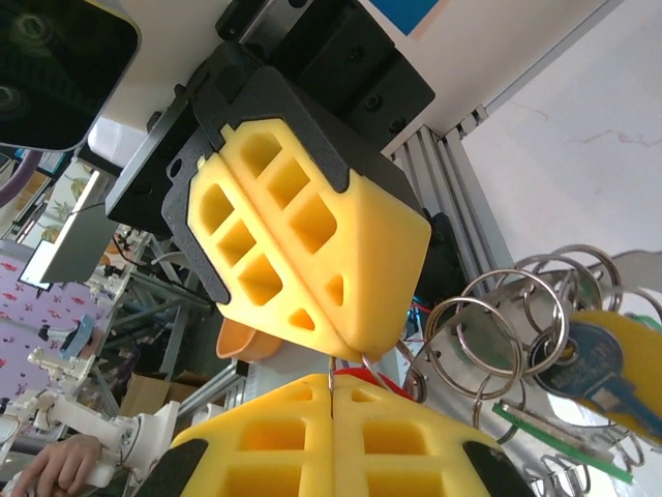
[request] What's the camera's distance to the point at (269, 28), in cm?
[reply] about 11.6 centimeters
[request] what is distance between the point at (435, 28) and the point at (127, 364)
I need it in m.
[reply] about 3.383 meters
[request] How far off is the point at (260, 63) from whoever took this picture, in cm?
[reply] about 11.3 centimeters
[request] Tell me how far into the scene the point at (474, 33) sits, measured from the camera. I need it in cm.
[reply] about 57.5 centimeters
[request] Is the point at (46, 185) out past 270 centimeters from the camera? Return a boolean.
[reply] true
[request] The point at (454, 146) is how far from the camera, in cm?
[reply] about 60.7 centimeters
